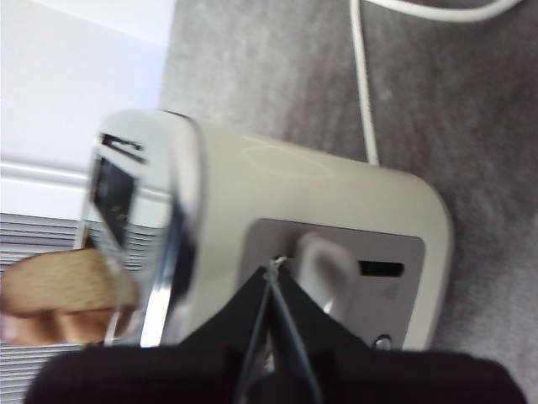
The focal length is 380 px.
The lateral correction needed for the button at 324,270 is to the right.
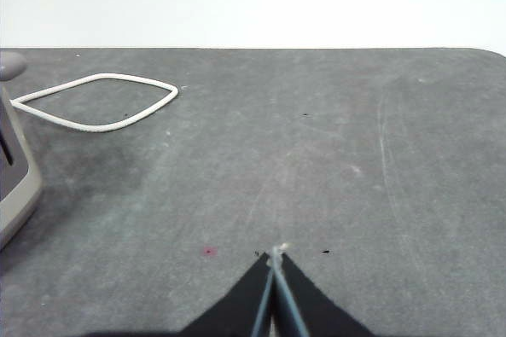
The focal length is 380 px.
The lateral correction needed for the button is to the left.
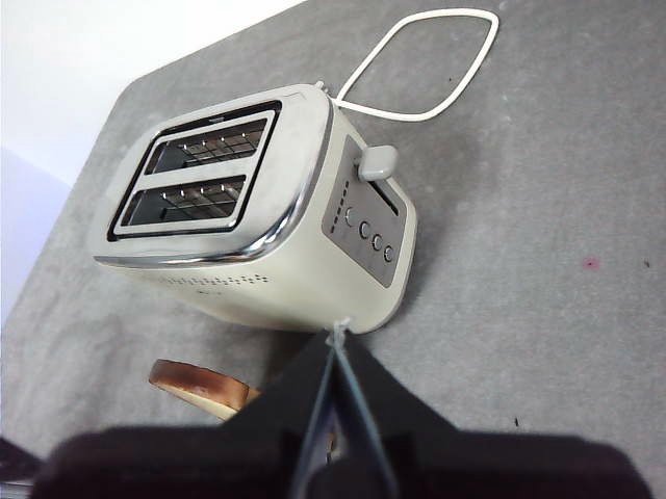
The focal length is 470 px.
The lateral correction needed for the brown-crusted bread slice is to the left.
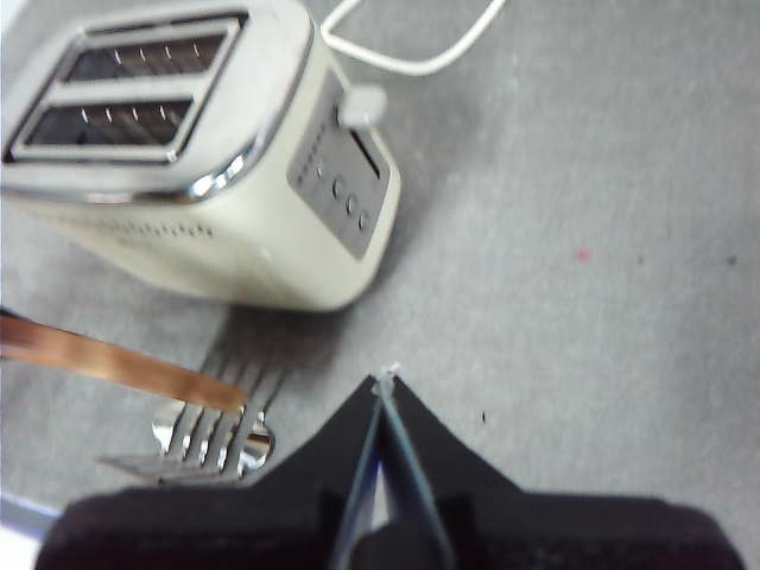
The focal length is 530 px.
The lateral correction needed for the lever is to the left.
